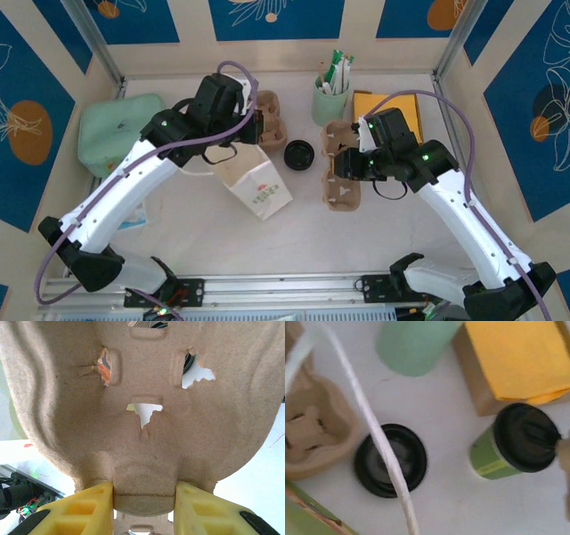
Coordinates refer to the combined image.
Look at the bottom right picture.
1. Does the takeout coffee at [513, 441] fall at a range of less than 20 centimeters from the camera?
no
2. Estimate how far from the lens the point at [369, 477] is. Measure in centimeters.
It's 37.4 centimeters away.
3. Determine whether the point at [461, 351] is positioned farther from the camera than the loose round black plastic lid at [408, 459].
yes
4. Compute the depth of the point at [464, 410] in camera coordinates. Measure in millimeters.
The point at [464, 410] sits about 511 millimeters away.
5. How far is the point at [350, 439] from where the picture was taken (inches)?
The camera is 13.6 inches from the point at [350, 439].
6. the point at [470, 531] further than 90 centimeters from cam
no
